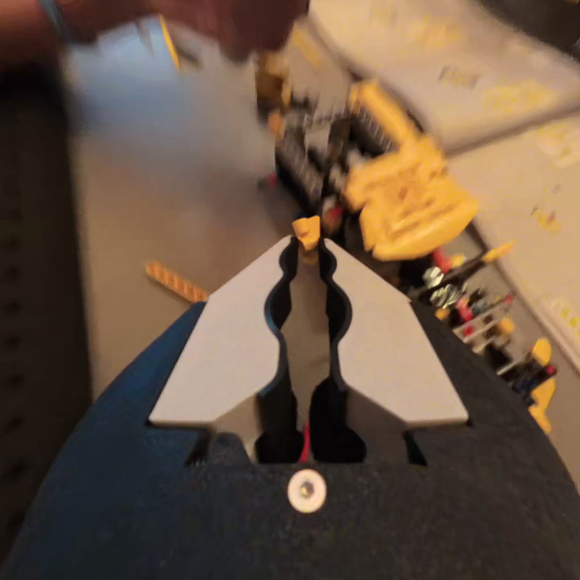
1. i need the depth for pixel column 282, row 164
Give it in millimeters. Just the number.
230
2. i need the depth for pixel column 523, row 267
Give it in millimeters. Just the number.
223
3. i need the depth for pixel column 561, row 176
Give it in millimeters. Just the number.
246
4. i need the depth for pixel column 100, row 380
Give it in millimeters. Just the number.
200
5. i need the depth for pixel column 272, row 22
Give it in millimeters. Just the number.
165
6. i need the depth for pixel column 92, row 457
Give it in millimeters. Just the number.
62
